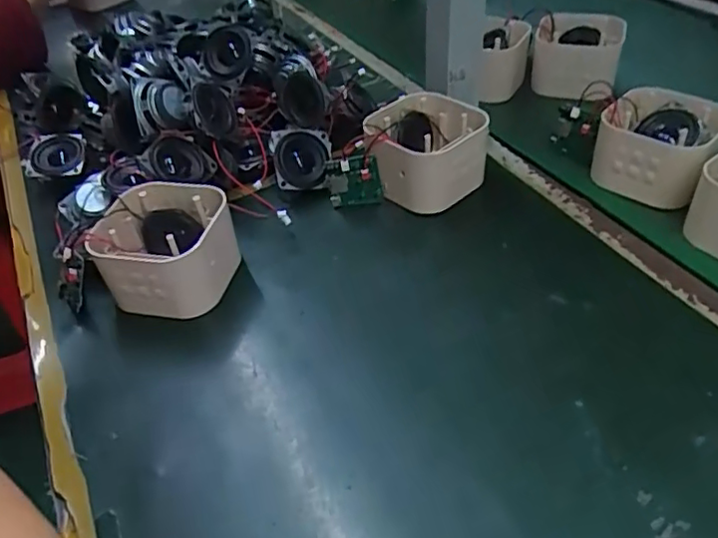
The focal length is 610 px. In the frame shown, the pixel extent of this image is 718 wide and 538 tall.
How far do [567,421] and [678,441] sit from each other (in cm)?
6.0

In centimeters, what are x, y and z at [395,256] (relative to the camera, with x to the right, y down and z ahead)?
(2.8, -1.0, 47.7)

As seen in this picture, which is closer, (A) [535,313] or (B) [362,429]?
(B) [362,429]

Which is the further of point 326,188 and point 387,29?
point 387,29

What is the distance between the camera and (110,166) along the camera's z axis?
535 millimetres

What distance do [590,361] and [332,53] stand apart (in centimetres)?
50.1

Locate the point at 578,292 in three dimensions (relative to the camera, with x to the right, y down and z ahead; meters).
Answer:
(0.157, 0.017, 0.436)

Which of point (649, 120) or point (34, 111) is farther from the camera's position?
point (34, 111)

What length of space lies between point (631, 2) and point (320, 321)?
0.70 m

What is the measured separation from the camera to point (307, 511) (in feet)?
1.09

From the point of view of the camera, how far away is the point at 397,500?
0.33 metres

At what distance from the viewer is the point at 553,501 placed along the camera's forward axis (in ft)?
1.06

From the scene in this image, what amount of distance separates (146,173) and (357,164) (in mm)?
175

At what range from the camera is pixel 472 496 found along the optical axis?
1.089ft

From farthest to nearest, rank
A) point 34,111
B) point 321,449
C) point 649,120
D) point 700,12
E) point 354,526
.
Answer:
point 700,12, point 34,111, point 649,120, point 321,449, point 354,526

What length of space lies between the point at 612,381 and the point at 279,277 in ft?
0.81

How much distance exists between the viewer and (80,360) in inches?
17.29

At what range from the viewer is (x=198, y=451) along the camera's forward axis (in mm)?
363

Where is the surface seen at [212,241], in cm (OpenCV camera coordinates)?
(-10.4, -2.0, 43.4)

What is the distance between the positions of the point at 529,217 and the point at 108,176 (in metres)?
0.36

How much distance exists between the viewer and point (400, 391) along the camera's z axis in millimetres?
377

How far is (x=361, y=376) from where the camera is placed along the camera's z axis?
0.39 metres

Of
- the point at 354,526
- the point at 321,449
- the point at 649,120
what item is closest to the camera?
the point at 354,526
